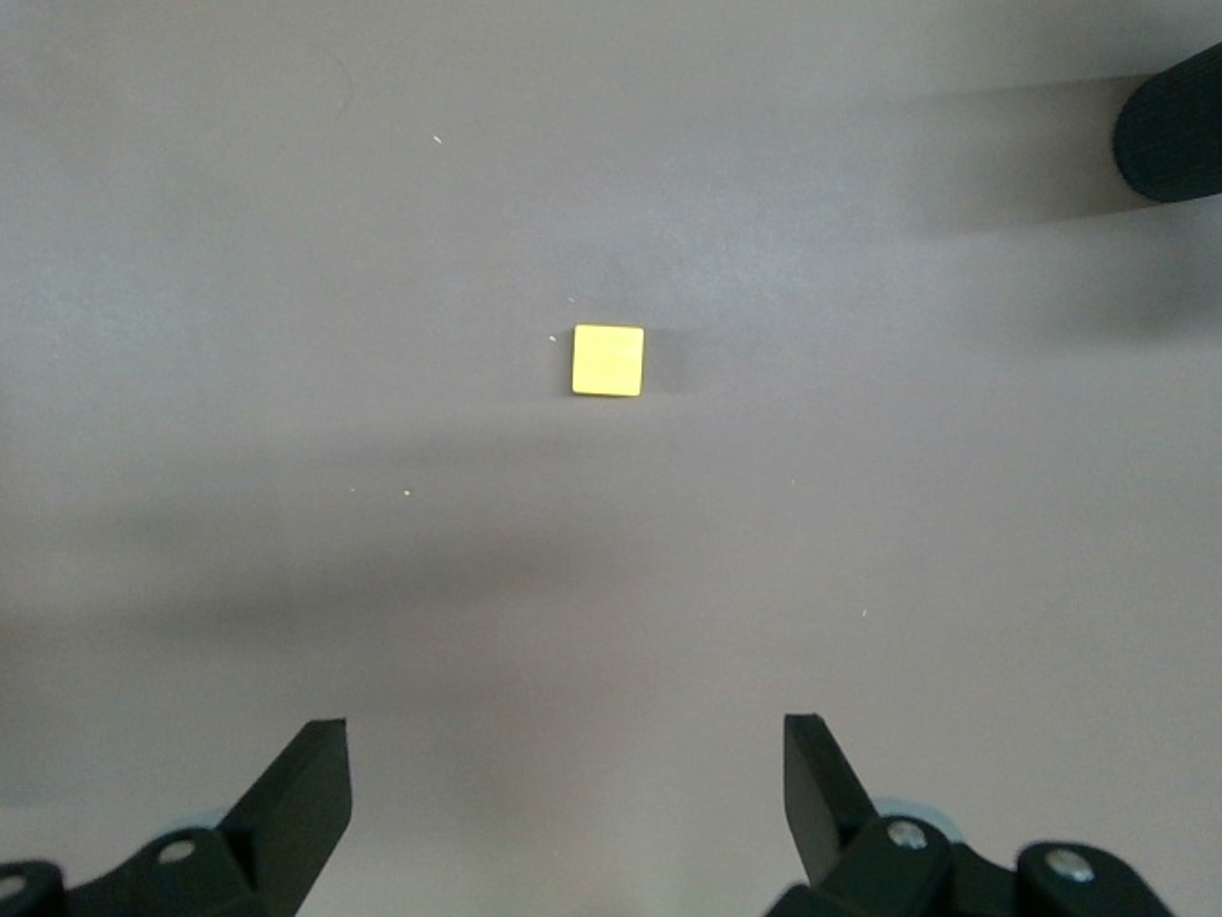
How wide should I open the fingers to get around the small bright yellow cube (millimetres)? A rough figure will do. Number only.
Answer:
50
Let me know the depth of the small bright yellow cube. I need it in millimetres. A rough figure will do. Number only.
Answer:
536
